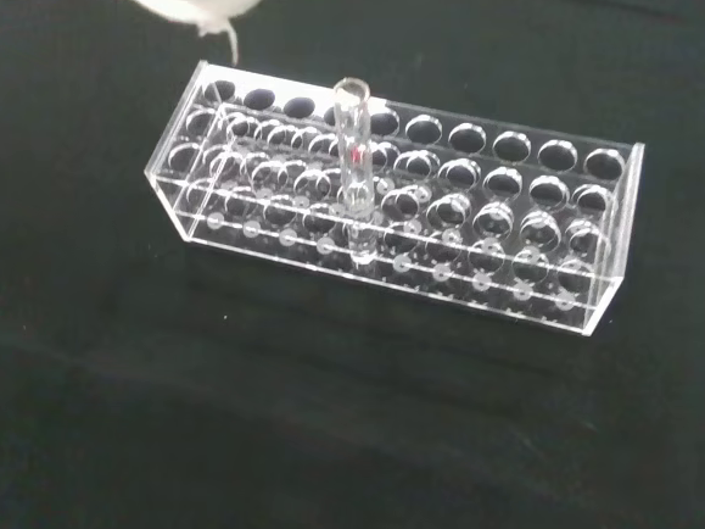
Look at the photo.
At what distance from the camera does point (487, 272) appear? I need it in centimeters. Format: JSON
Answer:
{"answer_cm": 42.6}
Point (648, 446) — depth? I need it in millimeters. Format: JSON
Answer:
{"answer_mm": 384}
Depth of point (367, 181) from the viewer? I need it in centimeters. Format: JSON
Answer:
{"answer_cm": 36.9}
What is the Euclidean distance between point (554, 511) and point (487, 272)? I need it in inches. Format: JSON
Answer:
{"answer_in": 5.2}
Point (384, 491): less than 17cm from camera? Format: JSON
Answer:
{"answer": false}
